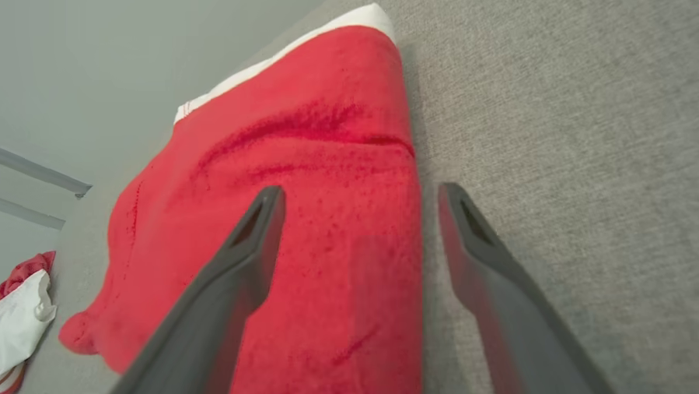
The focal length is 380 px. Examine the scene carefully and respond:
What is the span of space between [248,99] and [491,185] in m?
0.111

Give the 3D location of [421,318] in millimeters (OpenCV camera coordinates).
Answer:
(25, 42, 137)

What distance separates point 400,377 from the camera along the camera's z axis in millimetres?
115

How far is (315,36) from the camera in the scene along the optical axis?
17.7 centimetres

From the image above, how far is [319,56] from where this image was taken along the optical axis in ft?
0.535

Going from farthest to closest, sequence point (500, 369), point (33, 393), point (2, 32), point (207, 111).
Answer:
point (2, 32) → point (33, 393) → point (207, 111) → point (500, 369)

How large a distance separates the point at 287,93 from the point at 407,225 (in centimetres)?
7.6

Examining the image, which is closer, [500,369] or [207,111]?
[500,369]

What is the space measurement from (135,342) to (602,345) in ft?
0.508

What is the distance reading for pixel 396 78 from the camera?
0.529 feet

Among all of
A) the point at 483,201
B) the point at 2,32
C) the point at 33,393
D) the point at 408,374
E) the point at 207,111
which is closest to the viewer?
the point at 408,374

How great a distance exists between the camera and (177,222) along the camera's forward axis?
15.6 centimetres

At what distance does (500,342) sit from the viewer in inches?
2.76

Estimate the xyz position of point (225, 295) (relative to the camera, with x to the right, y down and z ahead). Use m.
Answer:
(-0.024, 0.019, 0.077)

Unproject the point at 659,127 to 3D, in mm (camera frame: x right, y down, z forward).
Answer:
(92, -21, 111)

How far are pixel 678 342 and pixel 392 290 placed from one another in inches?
2.87

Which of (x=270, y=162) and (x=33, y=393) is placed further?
(x=33, y=393)

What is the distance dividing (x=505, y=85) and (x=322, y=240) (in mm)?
95

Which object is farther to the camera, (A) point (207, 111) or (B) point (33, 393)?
(B) point (33, 393)

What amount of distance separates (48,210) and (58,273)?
0.735 metres

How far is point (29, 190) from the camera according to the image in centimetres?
98.2

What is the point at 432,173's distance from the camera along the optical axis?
0.510 feet

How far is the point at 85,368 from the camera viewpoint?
290 mm
